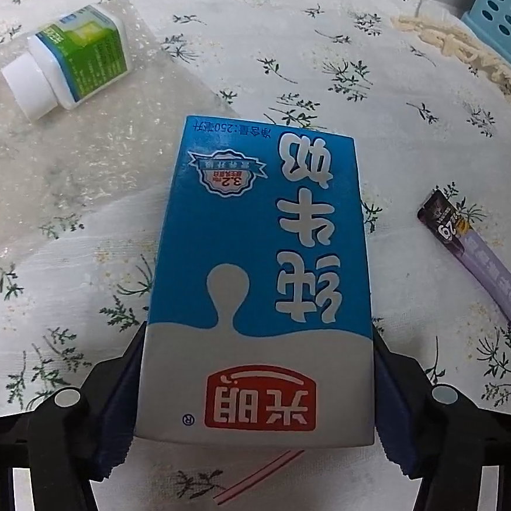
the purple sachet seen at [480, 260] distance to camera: 16.9 centimeters
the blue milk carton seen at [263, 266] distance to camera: 10.2 centimeters
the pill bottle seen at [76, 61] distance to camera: 14.7 centimeters
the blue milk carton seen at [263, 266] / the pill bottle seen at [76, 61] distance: 14.0 centimeters
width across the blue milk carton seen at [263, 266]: 6.2 centimeters
